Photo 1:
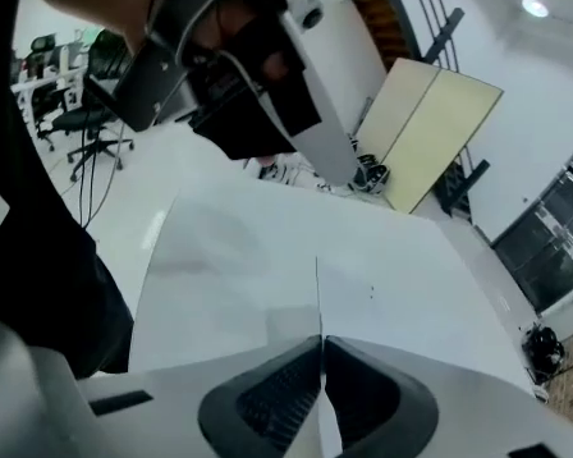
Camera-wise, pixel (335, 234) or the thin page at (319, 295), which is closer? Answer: the thin page at (319, 295)
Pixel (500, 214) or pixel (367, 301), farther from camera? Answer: pixel (500, 214)
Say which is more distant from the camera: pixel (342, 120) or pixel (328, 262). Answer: pixel (342, 120)
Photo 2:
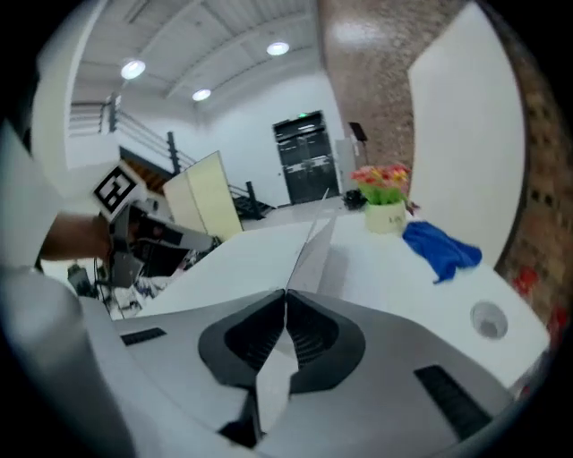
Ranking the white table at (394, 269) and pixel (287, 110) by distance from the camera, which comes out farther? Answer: pixel (287, 110)
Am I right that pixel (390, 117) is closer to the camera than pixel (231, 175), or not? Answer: yes
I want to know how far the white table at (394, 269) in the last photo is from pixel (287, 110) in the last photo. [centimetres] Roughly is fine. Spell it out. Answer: five hundred eighty-five centimetres
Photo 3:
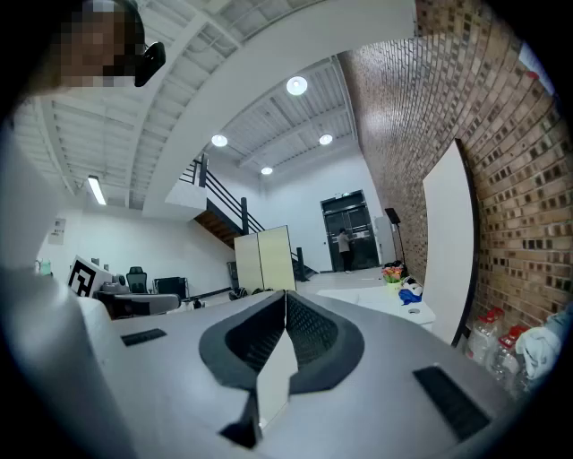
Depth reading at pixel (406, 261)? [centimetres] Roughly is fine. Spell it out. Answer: two hundred sixty-six centimetres
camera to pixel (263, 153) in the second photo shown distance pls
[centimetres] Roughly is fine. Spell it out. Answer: four hundred ninety centimetres
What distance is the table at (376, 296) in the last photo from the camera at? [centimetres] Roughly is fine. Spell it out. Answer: eighty-one centimetres
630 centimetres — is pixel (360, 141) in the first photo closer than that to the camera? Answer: yes
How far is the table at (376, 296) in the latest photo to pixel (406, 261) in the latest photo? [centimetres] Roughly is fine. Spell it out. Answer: three hundred two centimetres
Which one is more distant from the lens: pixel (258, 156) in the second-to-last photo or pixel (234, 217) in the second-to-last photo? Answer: pixel (258, 156) in the second-to-last photo
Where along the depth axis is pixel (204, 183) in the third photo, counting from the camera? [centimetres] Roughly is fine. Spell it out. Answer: three hundred thirty-four centimetres
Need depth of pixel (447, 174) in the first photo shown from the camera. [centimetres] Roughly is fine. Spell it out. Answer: three hundred twenty-eight centimetres
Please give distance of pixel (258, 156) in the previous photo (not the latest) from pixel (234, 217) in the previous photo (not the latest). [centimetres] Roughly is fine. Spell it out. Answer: three hundred seventy-one centimetres
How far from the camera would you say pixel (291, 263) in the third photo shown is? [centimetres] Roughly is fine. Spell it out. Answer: three hundred centimetres
